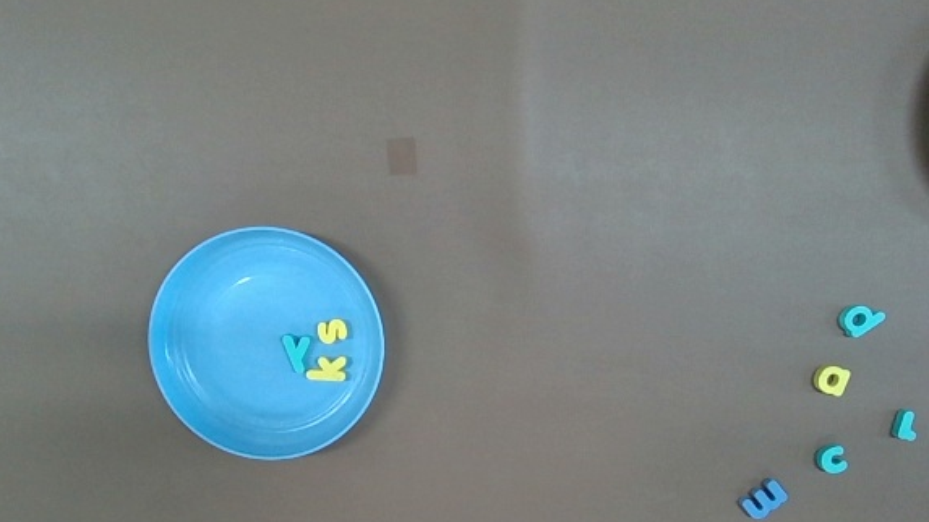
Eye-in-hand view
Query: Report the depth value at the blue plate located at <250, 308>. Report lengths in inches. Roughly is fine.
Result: 21
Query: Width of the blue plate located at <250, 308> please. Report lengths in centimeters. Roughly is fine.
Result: 20
